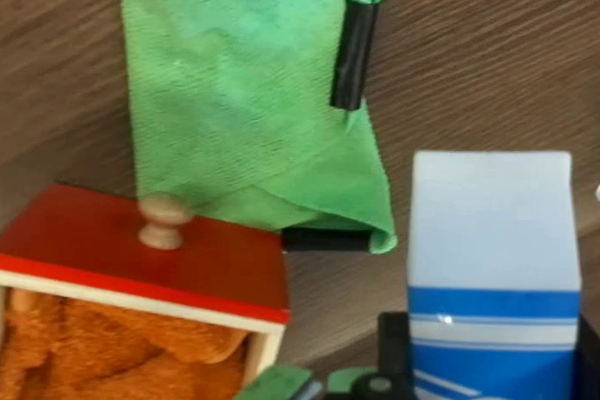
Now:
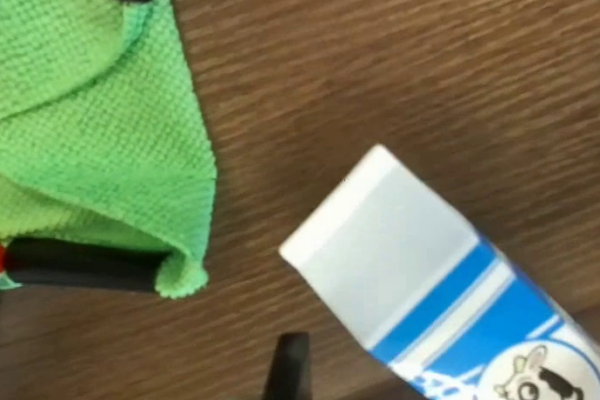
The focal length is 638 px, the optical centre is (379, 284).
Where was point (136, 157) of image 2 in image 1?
[348, 182]
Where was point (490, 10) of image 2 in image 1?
[528, 85]
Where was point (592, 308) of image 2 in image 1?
[591, 233]
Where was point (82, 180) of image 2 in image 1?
[322, 197]
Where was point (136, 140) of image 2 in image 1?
[348, 173]
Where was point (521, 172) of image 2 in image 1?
hidden
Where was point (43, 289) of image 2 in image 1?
[295, 253]
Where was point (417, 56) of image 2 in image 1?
[491, 112]
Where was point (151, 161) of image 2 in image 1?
[356, 183]
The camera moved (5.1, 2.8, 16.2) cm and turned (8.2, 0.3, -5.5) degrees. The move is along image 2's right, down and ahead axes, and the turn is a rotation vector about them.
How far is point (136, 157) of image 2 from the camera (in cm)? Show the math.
Same point in image 1: (348, 182)
Lens distortion: small
Corrected for the turn = (348, 182) rotated by (-8.2, -0.3, 5.5) degrees = (351, 271)
Parallax in x = 351 - 136 = 215 px
Pixels from centre = 351 - 379 = -28 px
Depth = (focal length · move right - pixels from centre · move ahead) / parallax = (638 · 5.1 - (-28) · 16.2) / 215 = (3253.8 - (-453.6)) / 215 = 3707.4 / 215 = 17.2 cm
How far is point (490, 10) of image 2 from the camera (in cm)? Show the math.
Same point in image 1: (528, 85)
Lens distortion: small
Corrected for the turn = (528, 85) rotated by (-8.2, -0.3, 5.5) degrees = (533, 196)
Parallax in y = 196 - 10 = 186 px
Pixels from centre = 196 - 284 = -88 px
Depth = (focal length · move down - pixels from centre · move ahead) / parallax = (638 · 2.8 - (-88) · 16.2) / 186 = (1786.4 - (-1425.6)) / 186 = 3212 / 186 = 17.3 cm
